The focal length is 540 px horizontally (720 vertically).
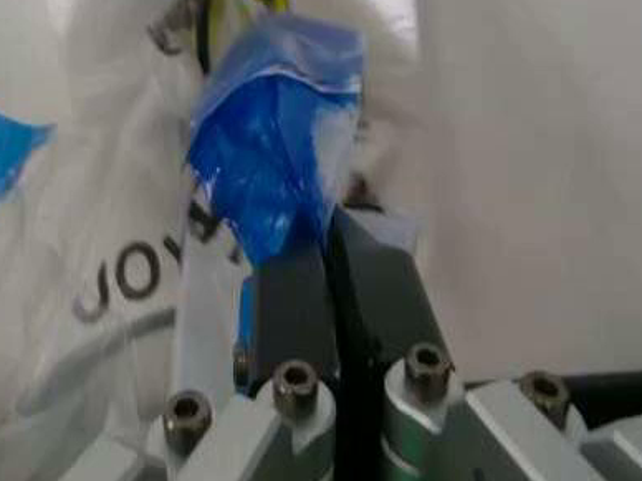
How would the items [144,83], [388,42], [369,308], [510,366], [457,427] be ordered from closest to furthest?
[457,427]
[369,308]
[388,42]
[144,83]
[510,366]

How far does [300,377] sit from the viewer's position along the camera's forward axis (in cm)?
8.6

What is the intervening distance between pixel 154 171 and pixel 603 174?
36.8cm

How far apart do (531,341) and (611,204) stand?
11.7 cm

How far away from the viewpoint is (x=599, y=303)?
498mm

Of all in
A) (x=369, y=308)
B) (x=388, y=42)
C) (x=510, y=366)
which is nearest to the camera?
(x=369, y=308)

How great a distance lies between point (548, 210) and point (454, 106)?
10.7 cm

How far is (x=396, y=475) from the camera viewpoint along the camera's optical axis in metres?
0.089

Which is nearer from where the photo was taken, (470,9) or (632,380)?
(470,9)

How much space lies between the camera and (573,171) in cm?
45.6

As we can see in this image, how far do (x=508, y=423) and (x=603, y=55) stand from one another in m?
0.412

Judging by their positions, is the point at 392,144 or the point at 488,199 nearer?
the point at 392,144

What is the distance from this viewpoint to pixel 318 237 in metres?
0.123

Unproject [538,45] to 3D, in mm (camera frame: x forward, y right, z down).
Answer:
(422, 163, -111)

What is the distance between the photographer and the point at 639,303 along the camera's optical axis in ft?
1.621

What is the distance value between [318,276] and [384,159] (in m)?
0.287

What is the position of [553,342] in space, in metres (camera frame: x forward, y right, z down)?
(0.519, 0.213, 0.071)

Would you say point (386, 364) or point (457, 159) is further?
point (457, 159)

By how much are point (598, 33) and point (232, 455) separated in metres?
0.429

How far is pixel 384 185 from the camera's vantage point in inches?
15.73

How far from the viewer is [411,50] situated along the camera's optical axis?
1.120 feet

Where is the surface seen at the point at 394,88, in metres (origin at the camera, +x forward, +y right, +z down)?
(0.359, 0.047, -0.075)

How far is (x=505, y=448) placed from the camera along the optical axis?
0.232ft
